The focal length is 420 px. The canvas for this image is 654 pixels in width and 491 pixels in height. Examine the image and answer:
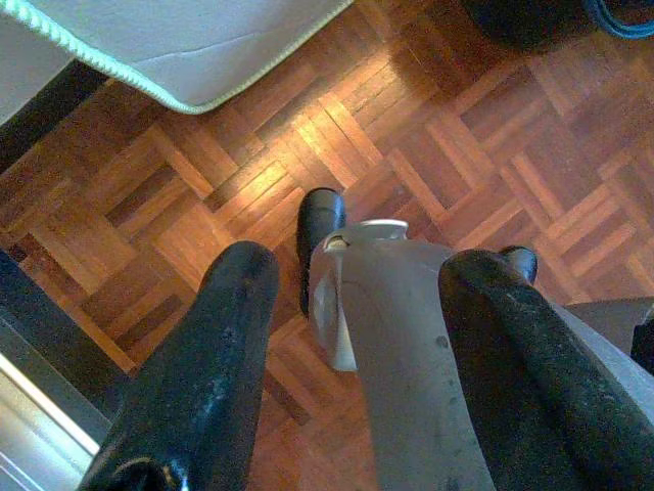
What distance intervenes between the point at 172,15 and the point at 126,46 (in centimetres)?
4.3

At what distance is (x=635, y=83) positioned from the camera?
24.97 inches

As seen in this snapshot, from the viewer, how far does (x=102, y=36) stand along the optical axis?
28.0 cm

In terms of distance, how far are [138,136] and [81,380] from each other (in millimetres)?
350

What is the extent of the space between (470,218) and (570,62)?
28.0 centimetres

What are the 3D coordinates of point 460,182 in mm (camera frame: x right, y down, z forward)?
(200, -100, 637)

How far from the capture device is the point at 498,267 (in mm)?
88

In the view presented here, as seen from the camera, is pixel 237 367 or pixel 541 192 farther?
pixel 541 192

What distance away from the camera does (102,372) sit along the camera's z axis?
0.607 metres

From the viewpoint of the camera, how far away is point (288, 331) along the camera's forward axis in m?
0.646

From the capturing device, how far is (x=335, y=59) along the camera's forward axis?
0.592 metres

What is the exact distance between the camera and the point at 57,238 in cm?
60.5

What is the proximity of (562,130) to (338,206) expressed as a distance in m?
0.371

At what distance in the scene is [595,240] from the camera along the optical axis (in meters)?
0.665

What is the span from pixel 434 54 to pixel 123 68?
446 millimetres

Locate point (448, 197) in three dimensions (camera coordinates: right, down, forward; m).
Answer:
(0.182, -0.076, 0.639)

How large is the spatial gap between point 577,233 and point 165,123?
0.660 m

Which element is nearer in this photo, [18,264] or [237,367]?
[237,367]

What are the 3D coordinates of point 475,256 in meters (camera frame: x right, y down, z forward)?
(0.033, 0.002, 0.095)

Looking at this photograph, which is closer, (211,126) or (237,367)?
(237,367)

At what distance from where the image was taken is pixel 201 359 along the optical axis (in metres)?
0.061
